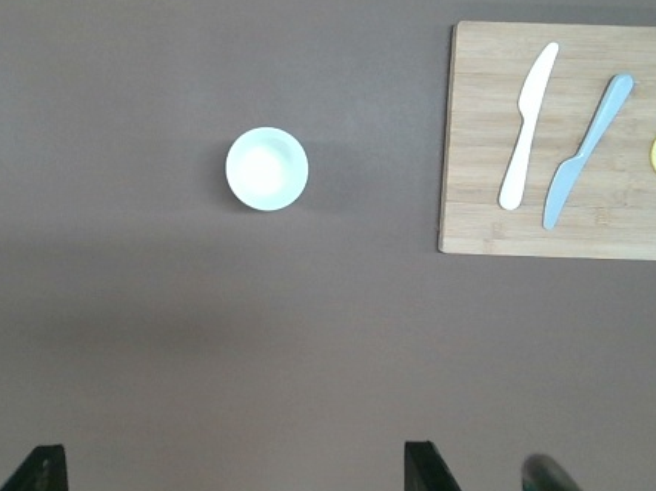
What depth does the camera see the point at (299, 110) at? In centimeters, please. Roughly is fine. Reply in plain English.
The distance between the lens and the point at (299, 110) is 60 centimeters.

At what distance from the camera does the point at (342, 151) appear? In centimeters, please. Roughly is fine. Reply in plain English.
The point at (342, 151) has a depth from the camera of 61 centimeters.

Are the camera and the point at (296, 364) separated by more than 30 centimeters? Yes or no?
yes

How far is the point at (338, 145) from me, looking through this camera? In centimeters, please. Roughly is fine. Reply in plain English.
The estimated depth of the point at (338, 145) from the camera is 61 centimeters.

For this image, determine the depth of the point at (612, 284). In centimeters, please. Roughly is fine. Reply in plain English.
The point at (612, 284) lies at roughly 65 centimeters from the camera.

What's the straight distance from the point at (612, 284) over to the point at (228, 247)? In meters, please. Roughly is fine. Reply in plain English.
The point at (612, 284) and the point at (228, 247) sit about 0.42 meters from each other.

